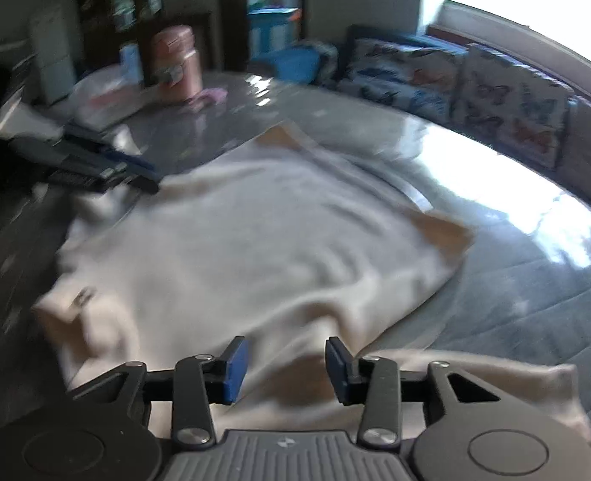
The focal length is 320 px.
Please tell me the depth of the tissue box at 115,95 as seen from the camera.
47.6cm
